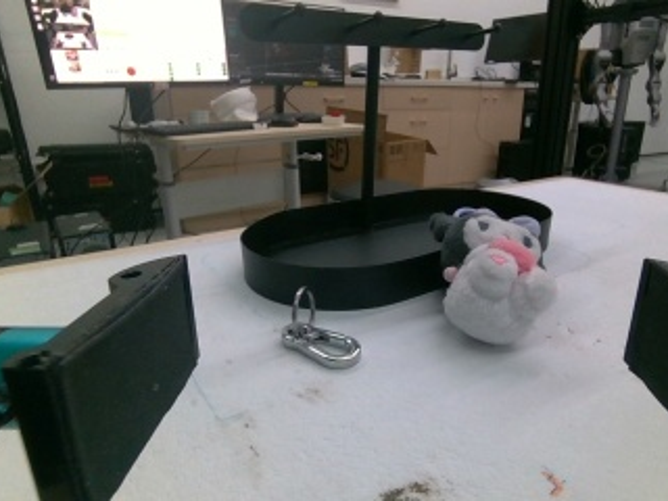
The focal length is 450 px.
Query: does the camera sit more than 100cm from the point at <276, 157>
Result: yes
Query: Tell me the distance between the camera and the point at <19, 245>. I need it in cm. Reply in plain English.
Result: From the viewpoint of this photo, the point at <19, 245> is 135cm away.
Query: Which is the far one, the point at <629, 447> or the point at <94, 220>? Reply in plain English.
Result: Checking the point at <629, 447> against the point at <94, 220>, the farther from the camera turns out to be the point at <94, 220>.
